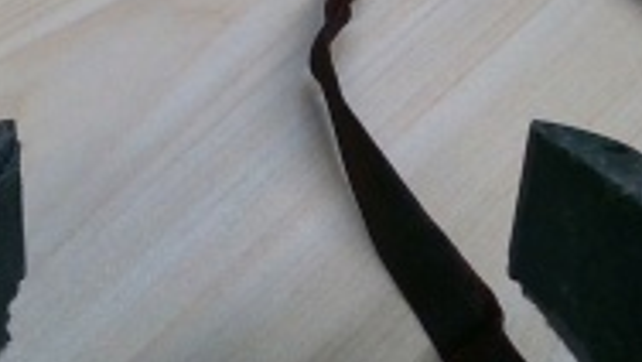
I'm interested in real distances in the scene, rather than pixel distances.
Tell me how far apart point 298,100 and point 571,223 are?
0.083 m

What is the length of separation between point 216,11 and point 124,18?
0.022 metres

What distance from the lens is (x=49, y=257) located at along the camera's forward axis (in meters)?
0.141

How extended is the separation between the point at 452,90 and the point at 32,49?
0.097 m

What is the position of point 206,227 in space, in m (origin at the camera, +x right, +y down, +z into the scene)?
(-0.023, 0.009, 0.149)

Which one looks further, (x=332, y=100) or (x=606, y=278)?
(x=332, y=100)

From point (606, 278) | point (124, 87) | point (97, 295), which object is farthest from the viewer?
point (124, 87)

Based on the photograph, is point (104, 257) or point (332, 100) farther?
point (332, 100)

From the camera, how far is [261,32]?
174 mm

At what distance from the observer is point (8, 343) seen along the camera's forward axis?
132 mm

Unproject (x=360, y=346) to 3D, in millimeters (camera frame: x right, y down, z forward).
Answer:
(7, 30, 143)

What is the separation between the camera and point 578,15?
0.620ft

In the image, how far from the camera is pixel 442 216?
0.519 feet

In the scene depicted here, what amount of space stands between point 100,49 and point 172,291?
0.199ft

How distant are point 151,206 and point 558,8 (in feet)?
0.365

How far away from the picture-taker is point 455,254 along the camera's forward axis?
151 millimetres

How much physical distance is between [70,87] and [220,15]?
4.0cm

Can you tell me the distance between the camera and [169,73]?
0.540 ft

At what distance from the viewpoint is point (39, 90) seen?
15.7cm

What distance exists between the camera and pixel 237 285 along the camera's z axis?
5.68 inches

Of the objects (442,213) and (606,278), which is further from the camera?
(442,213)

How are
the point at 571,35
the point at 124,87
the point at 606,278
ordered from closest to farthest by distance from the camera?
the point at 606,278 < the point at 124,87 < the point at 571,35

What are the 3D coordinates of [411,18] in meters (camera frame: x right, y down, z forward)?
(0.021, -0.039, 0.182)
